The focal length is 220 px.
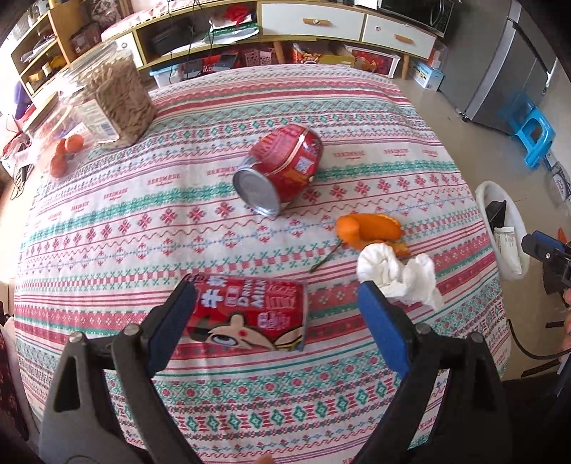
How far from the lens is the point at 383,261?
6.20 inches

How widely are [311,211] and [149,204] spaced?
0.16m

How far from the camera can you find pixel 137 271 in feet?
0.56

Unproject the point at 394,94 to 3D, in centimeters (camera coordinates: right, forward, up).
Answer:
(22.2, 31.6, 24.4)

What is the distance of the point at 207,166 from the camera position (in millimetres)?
226

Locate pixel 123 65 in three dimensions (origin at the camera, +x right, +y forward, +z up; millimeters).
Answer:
(-190, 166, 197)

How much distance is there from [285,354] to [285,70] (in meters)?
0.41

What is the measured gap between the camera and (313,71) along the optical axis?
0.32m

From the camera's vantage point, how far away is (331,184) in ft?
0.71

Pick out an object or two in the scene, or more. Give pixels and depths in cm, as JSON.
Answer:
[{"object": "table", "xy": [106, 199], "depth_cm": 20.6}]

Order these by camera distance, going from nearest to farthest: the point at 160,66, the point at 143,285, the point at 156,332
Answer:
the point at 156,332 < the point at 143,285 < the point at 160,66

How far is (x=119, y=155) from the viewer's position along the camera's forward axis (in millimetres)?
235

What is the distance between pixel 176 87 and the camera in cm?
29.3

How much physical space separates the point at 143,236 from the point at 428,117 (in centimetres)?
118.5

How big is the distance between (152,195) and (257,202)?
11.5 centimetres

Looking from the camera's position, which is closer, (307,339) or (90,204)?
(307,339)

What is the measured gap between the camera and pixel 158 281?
0.17 metres

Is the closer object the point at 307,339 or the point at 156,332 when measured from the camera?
the point at 156,332
